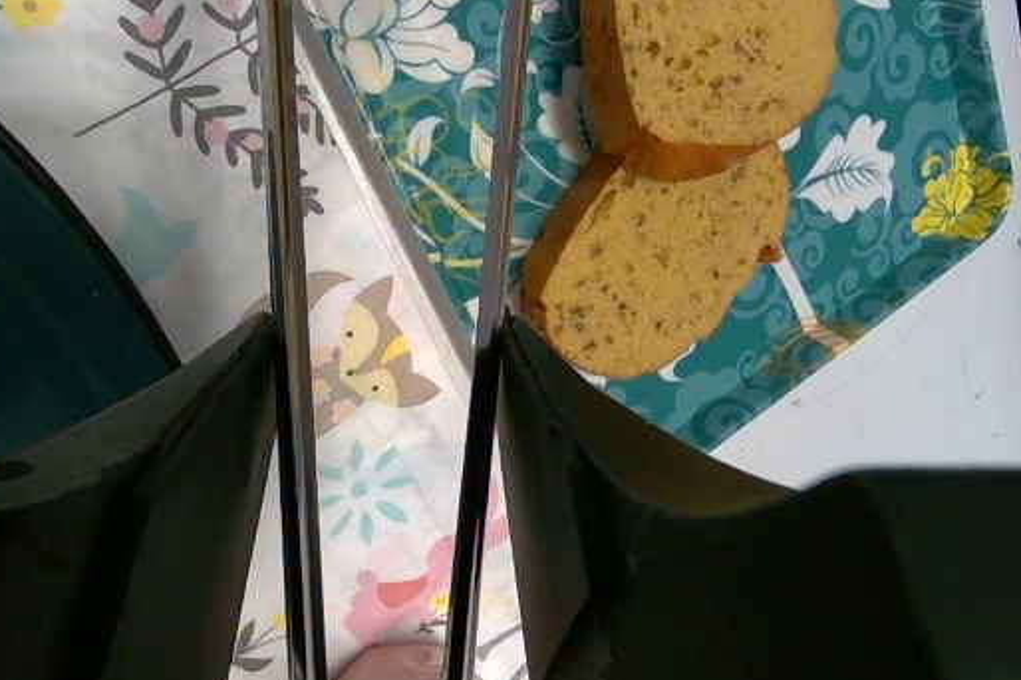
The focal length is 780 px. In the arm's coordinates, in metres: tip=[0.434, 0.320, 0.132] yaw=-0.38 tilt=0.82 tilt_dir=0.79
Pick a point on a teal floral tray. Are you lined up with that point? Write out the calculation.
Teal floral tray: pixel (896, 16)
Going straight down, the gripper lands at: (268, 246)
Error right in the picture ≈ 0.266 m
Error up in the picture ≈ 0.086 m
Picture right, in the arm's axes = (cos(yaw), sin(yaw)) = (cos(-0.38), sin(-0.38)) = (0.929, -0.371)
Picture up, in the arm's axes = (-sin(yaw), cos(yaw)) = (0.371, 0.929)
Move = error right × picture right + error up × picture up = 0.266 × (0.929, -0.371) + 0.086 × (0.371, 0.929) = (0.279, -0.019) m
New position = tip + move = (0.434, 0.320) + (0.279, -0.019) = (0.713, 0.301) m
Distance to move = √(0.279² + (-0.019)²) = 0.280 m
Lined up (within 0.02 m)? 0.280 ≥ 0.02, so no
